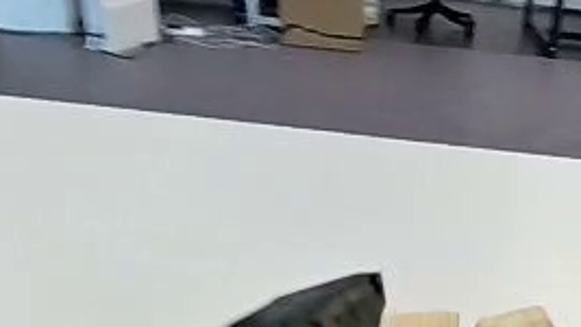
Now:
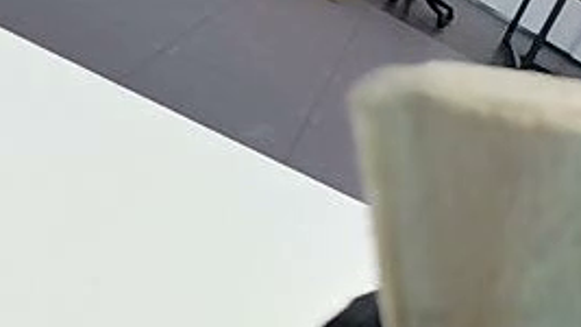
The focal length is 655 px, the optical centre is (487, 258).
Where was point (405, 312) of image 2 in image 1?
moved
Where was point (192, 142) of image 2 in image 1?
[277, 143]
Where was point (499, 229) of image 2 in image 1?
out of view
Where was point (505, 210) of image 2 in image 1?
out of view
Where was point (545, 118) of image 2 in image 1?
moved
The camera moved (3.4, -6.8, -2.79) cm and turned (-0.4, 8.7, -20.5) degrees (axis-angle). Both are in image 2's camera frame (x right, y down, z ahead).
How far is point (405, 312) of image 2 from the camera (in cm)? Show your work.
Match in image 1: it moved, so can't triangulate
Depth ≈ 6.0 cm
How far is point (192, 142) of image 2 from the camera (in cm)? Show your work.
Match in image 1: (277, 143)
Lens distortion: small
Without the rotation = (277, 143) rotated by (0.4, -8.7, 20.5) degrees = (222, 43)
Shift in y = 43 - 142 = -99 px
Pixels from centre = 43 - 258 = -215 px
Depth = (focal length · move down - pixels from centre · move ahead) / shift = (655 · (-6.8) - (-215) · (-2.79)) / (-99) = (-4454 - 599.85) / (-99) = -5053.85 / (-99) = 51.0 cm
